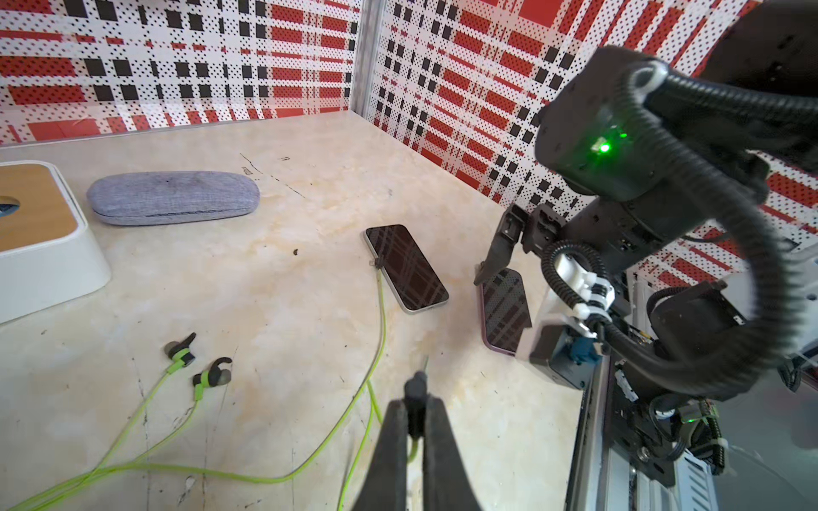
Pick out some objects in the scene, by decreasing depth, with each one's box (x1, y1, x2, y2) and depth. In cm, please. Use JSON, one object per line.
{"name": "black smartphone", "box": [478, 268, 532, 355], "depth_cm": 39.8}
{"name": "black smartphone", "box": [364, 224, 449, 313], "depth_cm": 38.3}
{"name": "gray fabric glasses case", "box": [87, 171, 260, 226], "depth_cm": 31.4}

